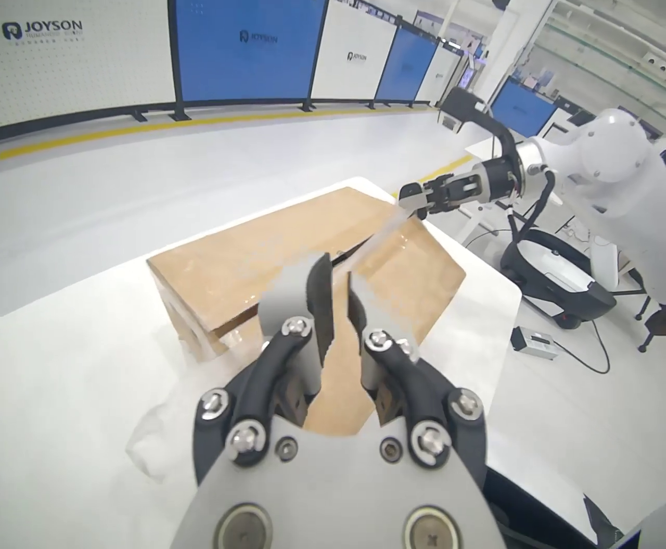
delta depth the point at x=319, y=127 vs the point at x=542, y=304?
Answer:
0.93 m
What depth does the camera see the point at x=317, y=198 at?
Answer:
0.36 m
Let me check the distance from the point at x=67, y=338 to the point at x=446, y=167.
Answer:
3.36 m
How much deeper does the point at x=446, y=167 sit in the image than the point at x=445, y=231?
Answer:
0.89 m
Where along the depth axis is the point at x=67, y=338, counting from the camera?
Answer:
0.30 m
How far apart, point to point, are the point at x=319, y=127 and the point at x=542, y=304?
Answer:
2.55 m
The point at x=436, y=310 is less than 0.12 m from camera, true? (yes/no)
Answer:
no
